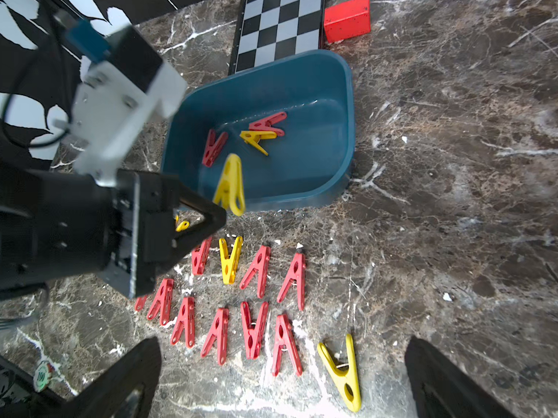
What size is the red block along its longest edge (millimetres)? No need to be exact.
58
How far is the checkered board from me, looking through this camera (millimetres)? No need to be exact.
367
